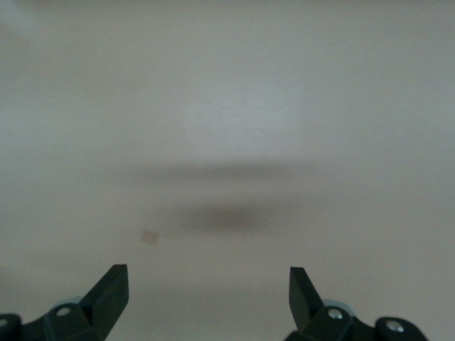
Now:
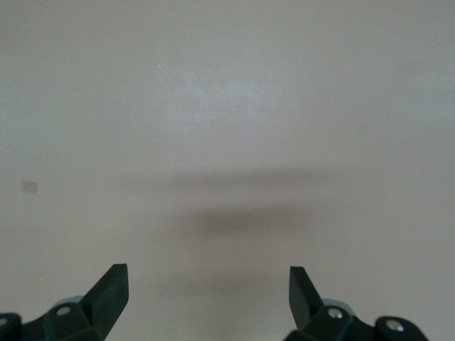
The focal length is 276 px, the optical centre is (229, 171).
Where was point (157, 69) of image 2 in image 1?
[299, 116]
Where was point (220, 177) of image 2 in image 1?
[359, 231]
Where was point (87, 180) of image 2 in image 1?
[213, 232]
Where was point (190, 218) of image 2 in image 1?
[324, 274]
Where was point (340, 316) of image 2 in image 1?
on the gripper
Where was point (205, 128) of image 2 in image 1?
[347, 178]
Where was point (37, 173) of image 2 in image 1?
[159, 223]
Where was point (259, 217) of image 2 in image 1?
[398, 274]
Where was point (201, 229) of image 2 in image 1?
[334, 286]
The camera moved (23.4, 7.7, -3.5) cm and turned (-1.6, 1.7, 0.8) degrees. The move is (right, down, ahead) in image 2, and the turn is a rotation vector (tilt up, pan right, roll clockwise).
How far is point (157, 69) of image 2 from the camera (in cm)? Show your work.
Match in image 1: (299, 116)
Lens distortion: small
Without the rotation = (299, 116) rotated by (1.6, -1.7, -0.8) degrees = (290, 107)
Shift in x = 290 - 157 = 133 px
Pixels from centre = 290 - 229 = 61 px
Depth = (focal length · move right - pixels from centre · move ahead) / shift = (276 · 23.4 - 61 · (-3.5)) / 133 = (6458.4 - (-213.5)) / 133 = 6671.9 / 133 = 50.2 cm
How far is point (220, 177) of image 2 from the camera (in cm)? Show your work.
Match in image 1: (359, 231)
Lens distortion: small
Without the rotation = (359, 231) rotated by (1.6, -1.7, -0.8) degrees = (349, 221)
Shift in x = 349 - 220 = 129 px
Pixels from centre = 349 - 229 = 120 px
Depth = (focal length · move right - pixels from centre · move ahead) / shift = (276 · 23.4 - 120 · (-3.5)) / 129 = (6458.4 - (-420)) / 129 = 6878.4 / 129 = 53.3 cm
